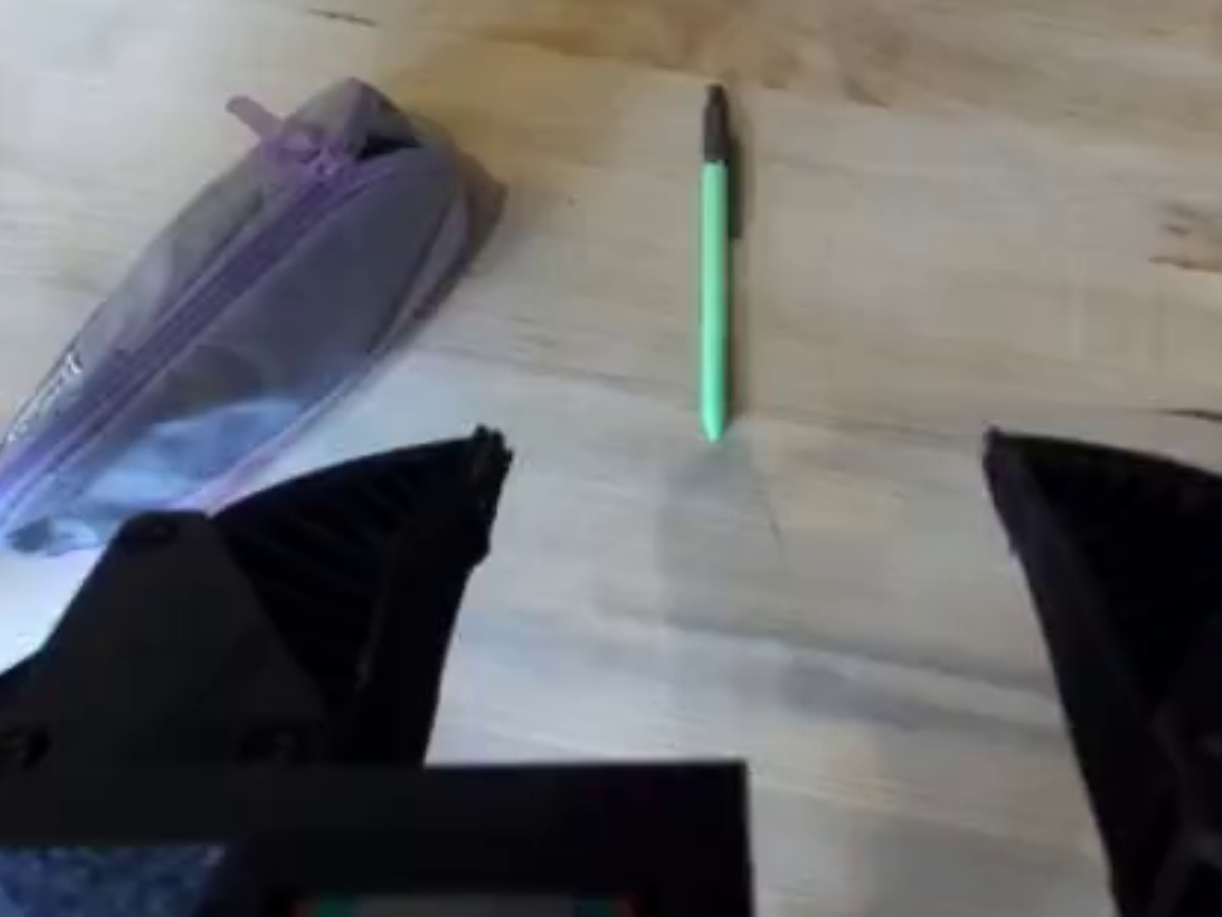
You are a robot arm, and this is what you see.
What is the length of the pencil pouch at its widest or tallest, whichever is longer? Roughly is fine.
8 inches.

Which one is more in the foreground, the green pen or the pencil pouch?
The pencil pouch.

